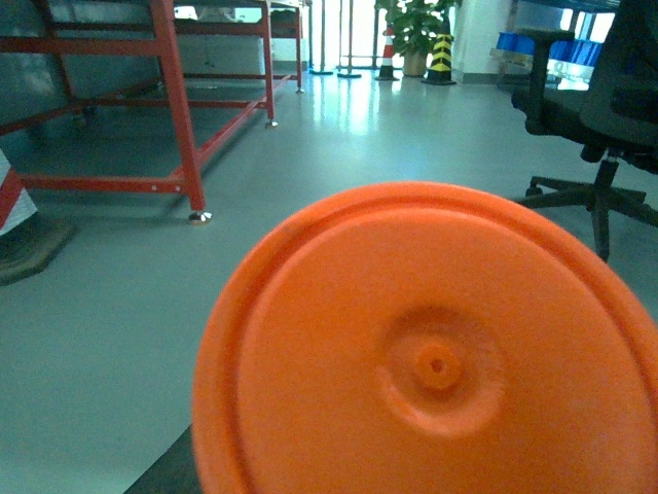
The 3D distance between the spot at (546,53) and the big orange round capacitor seen at (432,360) comes to 1414mm.
Of the spot at (546,53) and the big orange round capacitor seen at (432,360), the one in front from the camera's view is the big orange round capacitor seen at (432,360).
Relative to the camera, the spot at (254,321) sits at a depth of 81mm.
The segment joining the spot at (633,122) and the spot at (254,321) has a length of 1281mm.
In the real scene, the spot at (629,205) and the spot at (547,251) are separated by 1540mm, point to point.
Given the spot at (629,205) and the spot at (633,122), the farther one from the lens is the spot at (629,205).
Relative to the camera, the spot at (63,263) sits at a depth of 1203mm.
